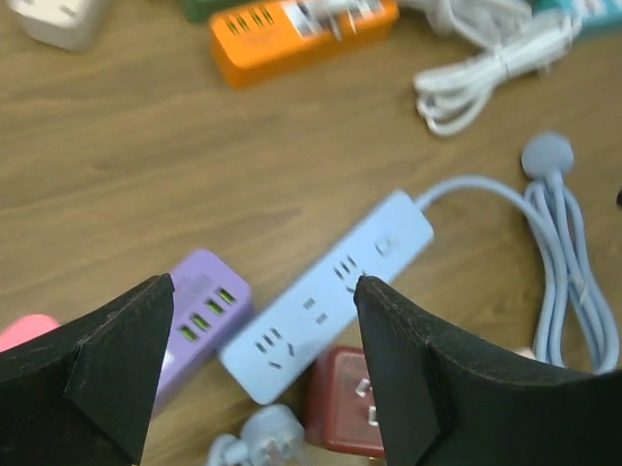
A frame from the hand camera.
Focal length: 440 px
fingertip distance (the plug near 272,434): 148 mm.
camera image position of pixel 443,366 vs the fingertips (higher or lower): Lower.
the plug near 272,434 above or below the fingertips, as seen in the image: Below.
